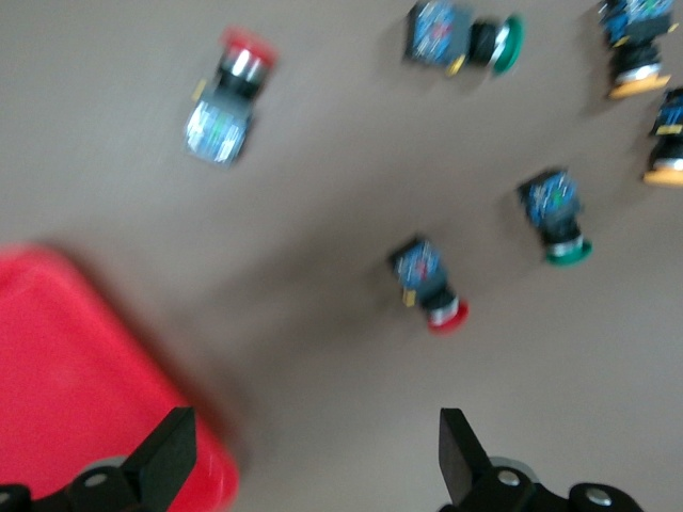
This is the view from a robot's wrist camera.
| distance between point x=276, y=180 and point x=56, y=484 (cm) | 31.4 |
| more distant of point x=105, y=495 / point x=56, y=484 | point x=56, y=484 |
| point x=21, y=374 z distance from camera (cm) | 31.3 |
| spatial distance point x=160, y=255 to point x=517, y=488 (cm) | 28.5 |
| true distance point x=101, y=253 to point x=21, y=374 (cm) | 11.6 |
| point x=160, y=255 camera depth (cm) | 31.1 |
